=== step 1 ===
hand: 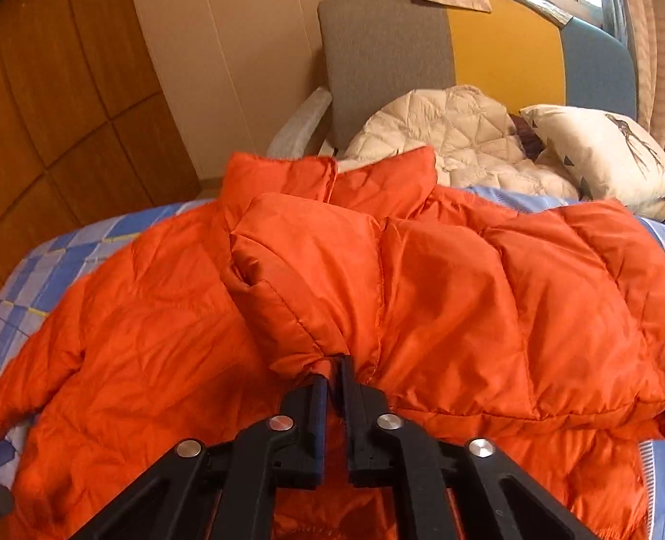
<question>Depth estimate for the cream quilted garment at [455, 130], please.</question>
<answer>around 0.600 m</answer>
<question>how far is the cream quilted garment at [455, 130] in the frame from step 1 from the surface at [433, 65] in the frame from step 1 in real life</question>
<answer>around 0.260 m</answer>
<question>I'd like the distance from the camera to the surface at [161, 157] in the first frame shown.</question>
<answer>around 1.198 m</answer>
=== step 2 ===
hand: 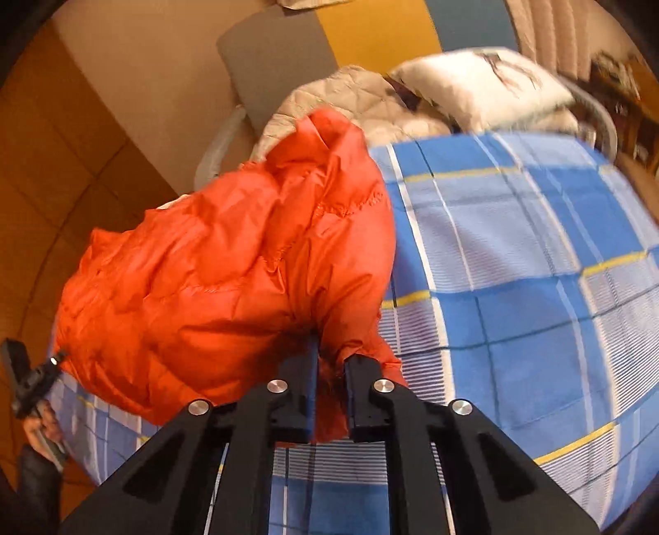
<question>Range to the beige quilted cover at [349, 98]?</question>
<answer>around 0.592 m</answer>
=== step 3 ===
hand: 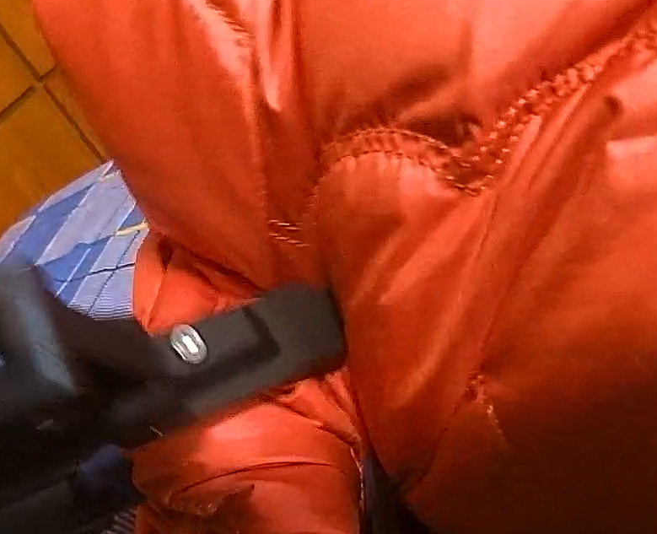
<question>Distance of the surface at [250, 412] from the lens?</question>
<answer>around 0.095 m</answer>
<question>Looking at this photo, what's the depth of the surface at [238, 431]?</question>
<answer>around 0.091 m</answer>
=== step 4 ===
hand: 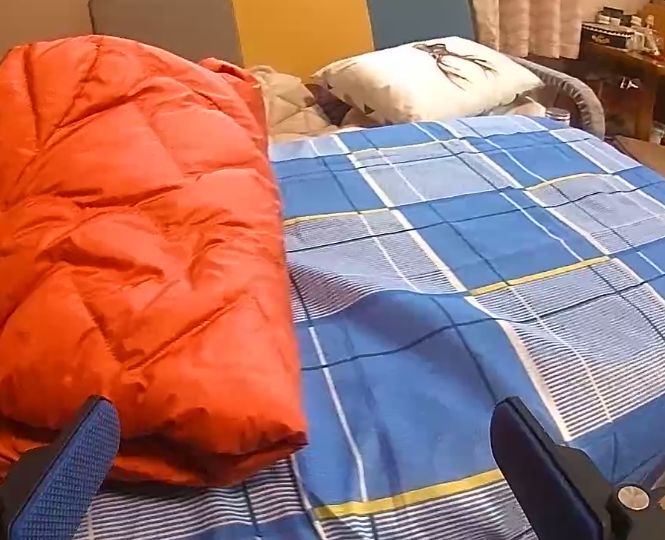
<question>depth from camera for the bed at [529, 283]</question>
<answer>around 0.363 m</answer>
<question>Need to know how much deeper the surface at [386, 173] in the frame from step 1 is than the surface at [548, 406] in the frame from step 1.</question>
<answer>around 0.166 m</answer>
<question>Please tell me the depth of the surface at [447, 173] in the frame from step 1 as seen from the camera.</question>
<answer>around 0.532 m</answer>
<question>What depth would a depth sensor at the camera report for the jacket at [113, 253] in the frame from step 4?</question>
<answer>around 0.202 m</answer>
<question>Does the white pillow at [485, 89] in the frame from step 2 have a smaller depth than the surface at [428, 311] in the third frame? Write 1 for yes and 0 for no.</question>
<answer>0</answer>
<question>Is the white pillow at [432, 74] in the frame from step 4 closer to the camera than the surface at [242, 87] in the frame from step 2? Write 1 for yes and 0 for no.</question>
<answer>0</answer>
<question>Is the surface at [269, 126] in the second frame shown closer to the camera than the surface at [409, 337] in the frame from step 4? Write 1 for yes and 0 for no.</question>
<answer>0</answer>
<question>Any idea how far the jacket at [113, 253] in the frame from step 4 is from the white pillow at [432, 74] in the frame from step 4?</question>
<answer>around 0.912 m</answer>
